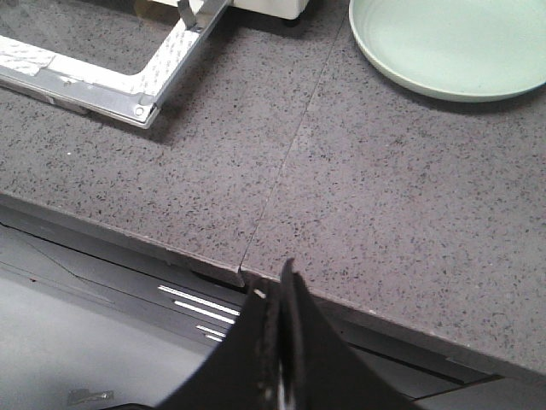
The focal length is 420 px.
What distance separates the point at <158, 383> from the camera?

~1072 millimeters.

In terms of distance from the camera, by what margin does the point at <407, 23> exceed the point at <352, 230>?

~98 millimeters.

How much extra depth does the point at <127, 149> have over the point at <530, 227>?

~53 millimeters.

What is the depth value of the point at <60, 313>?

~1171 millimeters.

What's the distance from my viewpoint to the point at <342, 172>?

~338 millimeters.

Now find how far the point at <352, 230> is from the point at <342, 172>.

~51 millimeters.

